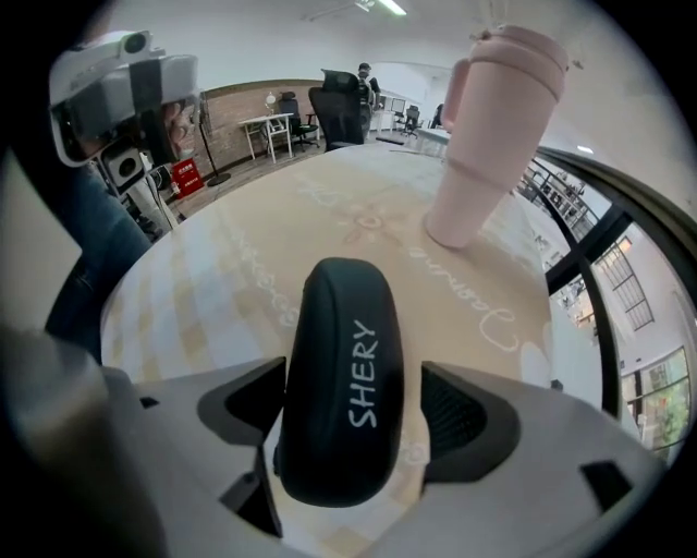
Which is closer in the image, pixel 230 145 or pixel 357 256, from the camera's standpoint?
pixel 357 256

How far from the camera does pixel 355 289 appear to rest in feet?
0.32

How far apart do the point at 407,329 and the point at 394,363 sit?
0.228 ft

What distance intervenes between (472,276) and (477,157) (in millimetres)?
135

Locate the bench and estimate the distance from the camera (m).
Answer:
(208, 289), 0.152 m

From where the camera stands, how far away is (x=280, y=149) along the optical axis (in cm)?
234.9

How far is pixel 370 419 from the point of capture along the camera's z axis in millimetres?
64

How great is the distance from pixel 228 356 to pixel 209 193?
2556 millimetres

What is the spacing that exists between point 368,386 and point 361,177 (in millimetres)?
361

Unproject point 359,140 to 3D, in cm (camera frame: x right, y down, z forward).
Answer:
(7.3, -111.9, 107.4)

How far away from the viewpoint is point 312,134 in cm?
256.0

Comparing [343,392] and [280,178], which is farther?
[280,178]

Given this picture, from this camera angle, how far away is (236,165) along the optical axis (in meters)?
2.00

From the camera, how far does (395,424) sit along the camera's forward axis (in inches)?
2.43

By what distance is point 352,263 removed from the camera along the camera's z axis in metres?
0.11

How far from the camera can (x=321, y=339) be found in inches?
3.25

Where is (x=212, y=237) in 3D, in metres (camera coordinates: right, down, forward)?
(-0.205, -0.064, 0.198)

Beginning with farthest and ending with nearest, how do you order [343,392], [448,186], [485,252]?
1. [485,252]
2. [448,186]
3. [343,392]

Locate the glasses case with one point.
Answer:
(340, 328)
